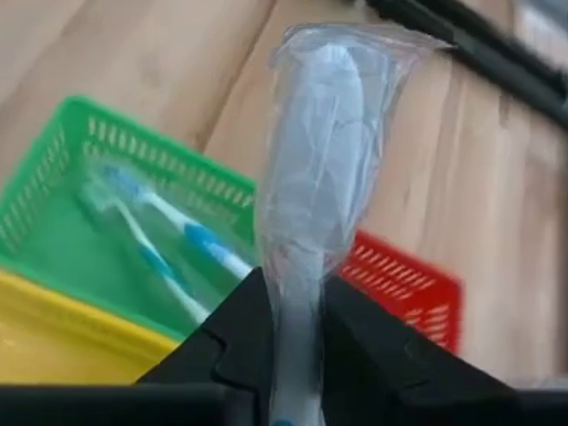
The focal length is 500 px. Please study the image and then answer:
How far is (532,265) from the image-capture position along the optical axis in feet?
1.641

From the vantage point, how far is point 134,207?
11.98 inches

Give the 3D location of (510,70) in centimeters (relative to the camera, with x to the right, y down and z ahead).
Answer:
(25.9, -16.4, 57.8)

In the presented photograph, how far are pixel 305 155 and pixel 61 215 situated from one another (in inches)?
10.30

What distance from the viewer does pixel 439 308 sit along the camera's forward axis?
376 mm

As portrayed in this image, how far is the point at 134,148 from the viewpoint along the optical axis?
0.316 m

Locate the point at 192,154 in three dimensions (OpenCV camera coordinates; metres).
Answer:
(-0.059, -0.037, 0.311)

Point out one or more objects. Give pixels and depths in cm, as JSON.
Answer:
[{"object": "wrapped toothbrush", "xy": [311, 123], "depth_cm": 10.2}]

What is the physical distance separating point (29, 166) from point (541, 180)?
513 mm

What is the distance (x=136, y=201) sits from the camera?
30.4 cm

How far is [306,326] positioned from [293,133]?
0.039 meters

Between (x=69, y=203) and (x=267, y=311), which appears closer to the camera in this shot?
(x=267, y=311)

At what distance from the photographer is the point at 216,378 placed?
0.198 ft

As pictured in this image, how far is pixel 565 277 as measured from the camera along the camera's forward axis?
51.3cm

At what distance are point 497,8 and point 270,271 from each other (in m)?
0.670

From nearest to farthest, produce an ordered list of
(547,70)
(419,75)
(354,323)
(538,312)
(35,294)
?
(354,323)
(35,294)
(538,312)
(419,75)
(547,70)

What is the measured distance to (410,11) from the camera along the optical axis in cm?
53.8
